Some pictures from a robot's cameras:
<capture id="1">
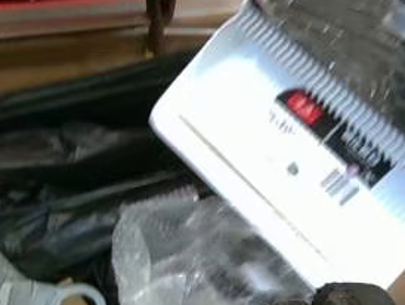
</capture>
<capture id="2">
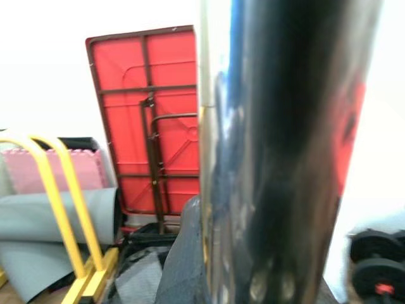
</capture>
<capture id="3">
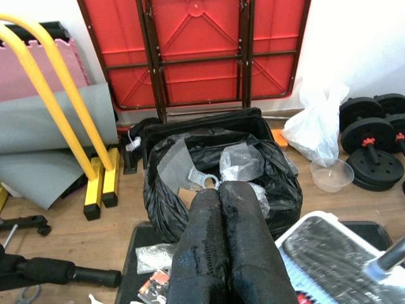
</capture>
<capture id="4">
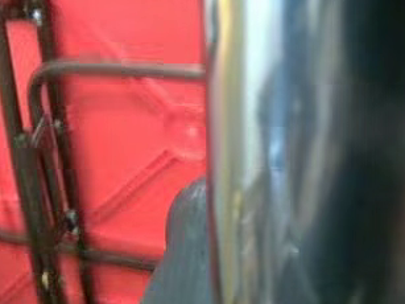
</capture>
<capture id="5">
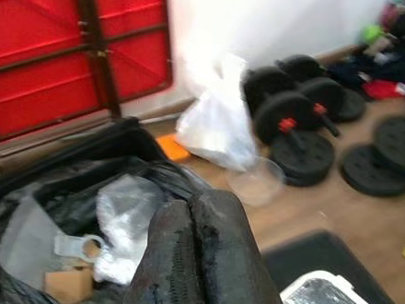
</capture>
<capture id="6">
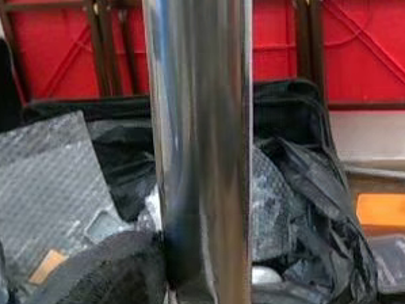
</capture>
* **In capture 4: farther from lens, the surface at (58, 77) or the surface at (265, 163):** The surface at (58, 77)
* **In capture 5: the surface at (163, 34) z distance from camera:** 113 cm
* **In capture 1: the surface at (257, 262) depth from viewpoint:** 67 cm
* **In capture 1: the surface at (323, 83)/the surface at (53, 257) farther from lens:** The surface at (53, 257)
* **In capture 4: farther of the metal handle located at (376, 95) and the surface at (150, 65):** The surface at (150, 65)
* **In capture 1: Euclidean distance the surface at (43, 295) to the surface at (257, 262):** 24 cm
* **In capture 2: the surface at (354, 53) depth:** 6 cm
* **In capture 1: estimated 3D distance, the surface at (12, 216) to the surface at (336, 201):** 35 cm
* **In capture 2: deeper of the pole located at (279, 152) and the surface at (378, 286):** The surface at (378, 286)
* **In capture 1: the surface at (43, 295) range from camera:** 67 cm
